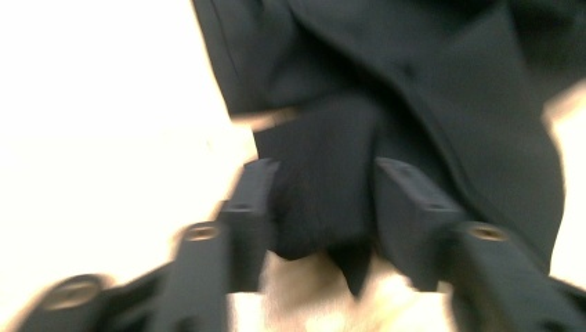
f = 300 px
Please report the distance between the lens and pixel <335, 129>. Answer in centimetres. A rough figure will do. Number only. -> 14
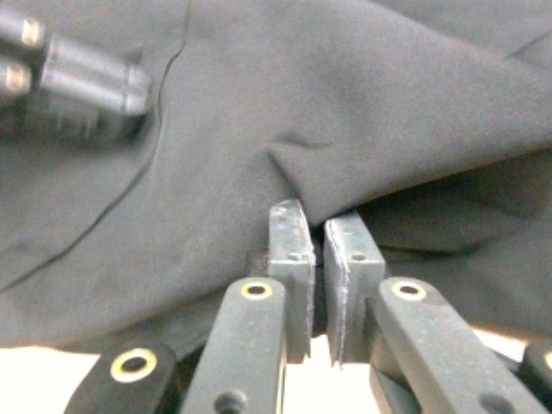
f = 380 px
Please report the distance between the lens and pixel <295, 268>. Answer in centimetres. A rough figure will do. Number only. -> 8
